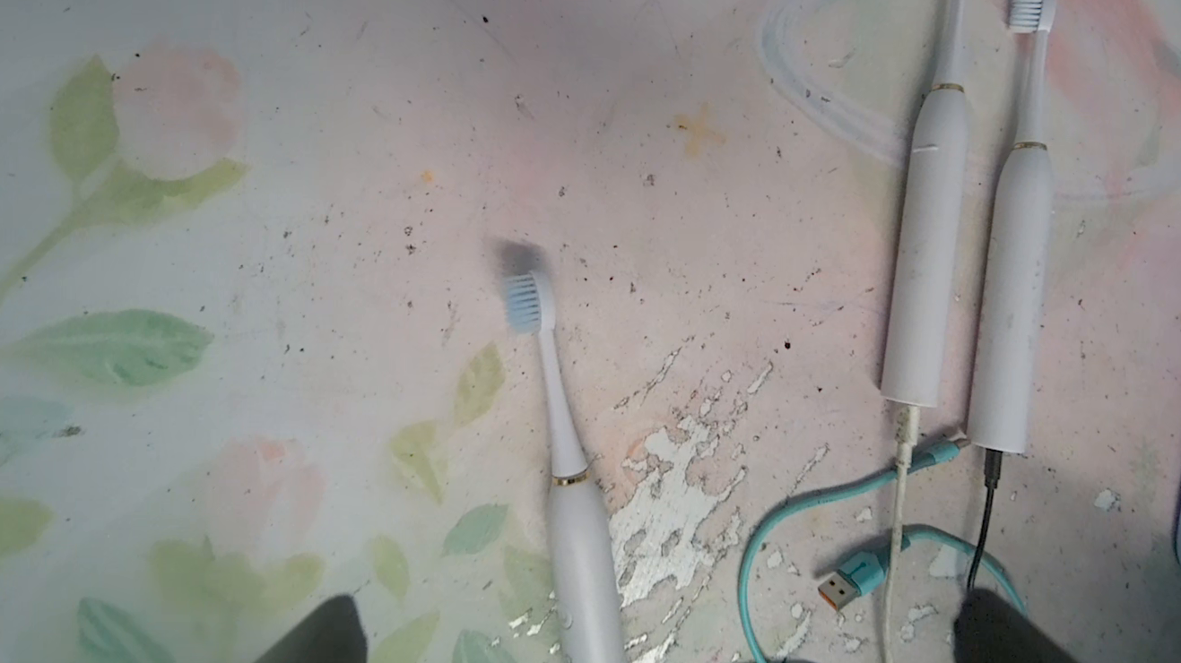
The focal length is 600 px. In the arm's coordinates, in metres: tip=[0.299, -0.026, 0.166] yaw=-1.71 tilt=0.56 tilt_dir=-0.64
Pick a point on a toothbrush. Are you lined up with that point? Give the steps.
Toothbrush: pixel (1010, 320)
Spot straight below the gripper: (552, 405)
Error right in the image ~ 0.209 m
Error up in the image ~ 0.026 m
Image right, in the arm's axes = (cos(yaw), sin(yaw)) = (cos(-1.71), sin(-1.71)) = (-0.139, -0.990)
Image up, in the arm's axes = (-sin(yaw), cos(yaw)) = (0.990, -0.139)
Move = error right * image right + error up * image up = 0.209 * (-0.139, -0.990) + 0.026 * (0.990, -0.139) = (-0.003, -0.211) m
Goal = tip + move = (0.299, -0.026) + (-0.003, -0.211) = (0.296, -0.237) m
Length of the move = sqrt((-0.003)**2 + (-0.211)**2) = 0.211 m
Lined up (within 0.02 m)? 0.211 >= 0.02, so no
